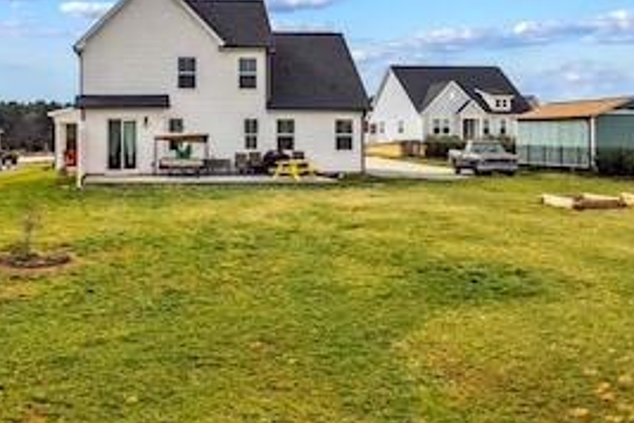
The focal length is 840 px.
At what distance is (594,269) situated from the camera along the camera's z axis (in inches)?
607

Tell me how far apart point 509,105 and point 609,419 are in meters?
68.7

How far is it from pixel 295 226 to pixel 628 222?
8.35m

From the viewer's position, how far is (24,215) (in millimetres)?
21689

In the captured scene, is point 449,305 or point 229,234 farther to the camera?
point 229,234

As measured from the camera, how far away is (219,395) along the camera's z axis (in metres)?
9.62

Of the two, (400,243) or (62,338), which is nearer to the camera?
(62,338)

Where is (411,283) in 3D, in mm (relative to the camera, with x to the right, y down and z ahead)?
(1522, 1158, 14286)

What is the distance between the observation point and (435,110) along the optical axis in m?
75.9

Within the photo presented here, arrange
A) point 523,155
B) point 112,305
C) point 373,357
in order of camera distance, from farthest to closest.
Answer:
point 523,155 > point 112,305 > point 373,357

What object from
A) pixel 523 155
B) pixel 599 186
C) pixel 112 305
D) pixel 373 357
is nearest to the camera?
pixel 373 357

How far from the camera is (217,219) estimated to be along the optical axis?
2075 centimetres

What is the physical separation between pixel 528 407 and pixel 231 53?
27.1 meters

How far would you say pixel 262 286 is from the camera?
45.9ft

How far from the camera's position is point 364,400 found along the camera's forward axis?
9.60 metres

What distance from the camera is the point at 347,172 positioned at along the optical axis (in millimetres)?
36646

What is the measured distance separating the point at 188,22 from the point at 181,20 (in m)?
0.31

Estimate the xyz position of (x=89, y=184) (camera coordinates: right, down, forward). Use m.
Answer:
(-8.32, -0.99, 30.09)

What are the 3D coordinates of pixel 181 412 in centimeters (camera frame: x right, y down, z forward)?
(-147, 213, 917)

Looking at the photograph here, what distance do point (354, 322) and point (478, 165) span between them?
28.8 metres

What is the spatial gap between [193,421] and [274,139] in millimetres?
27332

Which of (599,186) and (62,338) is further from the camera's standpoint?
(599,186)

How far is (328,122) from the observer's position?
3638cm
